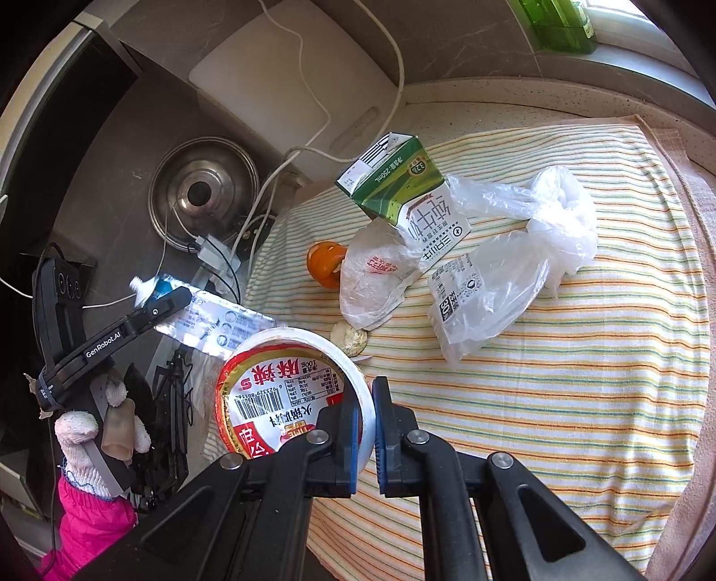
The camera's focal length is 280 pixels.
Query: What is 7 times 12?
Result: 84
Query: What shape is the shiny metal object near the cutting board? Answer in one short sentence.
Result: It is round.
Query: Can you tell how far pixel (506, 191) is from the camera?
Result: 0.144 meters
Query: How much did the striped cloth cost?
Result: Can't tell from the photo.
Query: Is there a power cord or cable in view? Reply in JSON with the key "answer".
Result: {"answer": "yes"}
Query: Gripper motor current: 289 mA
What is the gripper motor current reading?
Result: The gripper motor current is 289 mA.
